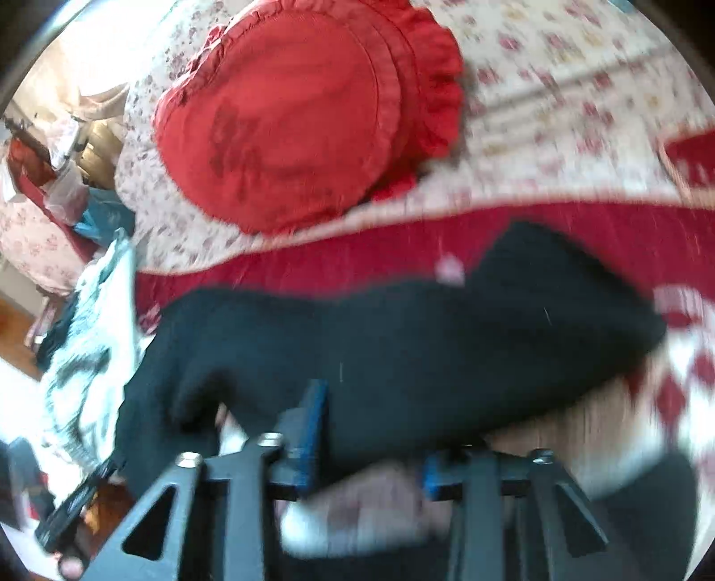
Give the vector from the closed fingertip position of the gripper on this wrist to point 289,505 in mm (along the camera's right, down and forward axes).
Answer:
(-44, 78, 5)

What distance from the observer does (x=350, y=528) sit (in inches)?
4.47

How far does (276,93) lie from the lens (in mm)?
187

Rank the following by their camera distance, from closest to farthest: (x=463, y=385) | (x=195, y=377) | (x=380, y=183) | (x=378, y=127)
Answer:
(x=463, y=385), (x=195, y=377), (x=378, y=127), (x=380, y=183)

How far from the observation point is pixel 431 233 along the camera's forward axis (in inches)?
7.21

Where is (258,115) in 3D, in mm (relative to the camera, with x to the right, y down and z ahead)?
(-101, -200, 208)

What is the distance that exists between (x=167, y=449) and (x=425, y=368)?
0.220 metres

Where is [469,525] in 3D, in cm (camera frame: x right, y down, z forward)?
(2.6, 4.9, 4.7)

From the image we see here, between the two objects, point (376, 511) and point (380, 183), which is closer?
point (376, 511)

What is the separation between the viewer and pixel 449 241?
17.0 centimetres

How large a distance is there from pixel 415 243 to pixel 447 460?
14.6 cm

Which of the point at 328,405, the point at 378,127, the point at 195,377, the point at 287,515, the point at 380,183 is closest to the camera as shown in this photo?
the point at 328,405

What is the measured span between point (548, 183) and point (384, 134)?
171 millimetres

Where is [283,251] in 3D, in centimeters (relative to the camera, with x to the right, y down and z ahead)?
(-7.6, -6.5, 26.5)

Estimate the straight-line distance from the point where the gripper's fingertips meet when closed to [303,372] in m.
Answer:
0.037

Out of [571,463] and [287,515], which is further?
[287,515]

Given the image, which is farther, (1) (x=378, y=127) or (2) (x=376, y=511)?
(1) (x=378, y=127)

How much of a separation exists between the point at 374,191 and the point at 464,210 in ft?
0.462

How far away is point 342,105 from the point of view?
0.196 meters

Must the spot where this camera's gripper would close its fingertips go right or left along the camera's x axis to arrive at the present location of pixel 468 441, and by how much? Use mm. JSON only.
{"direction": "right", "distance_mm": 36}

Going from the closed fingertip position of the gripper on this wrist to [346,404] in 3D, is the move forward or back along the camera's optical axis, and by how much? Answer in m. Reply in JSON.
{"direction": "back", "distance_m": 0.022}

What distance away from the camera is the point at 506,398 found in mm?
82

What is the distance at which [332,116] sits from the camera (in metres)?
0.206

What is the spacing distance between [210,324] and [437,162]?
30.4 centimetres

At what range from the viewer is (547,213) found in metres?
0.141

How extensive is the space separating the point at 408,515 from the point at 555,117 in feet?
1.243

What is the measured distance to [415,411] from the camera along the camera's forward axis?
91 millimetres
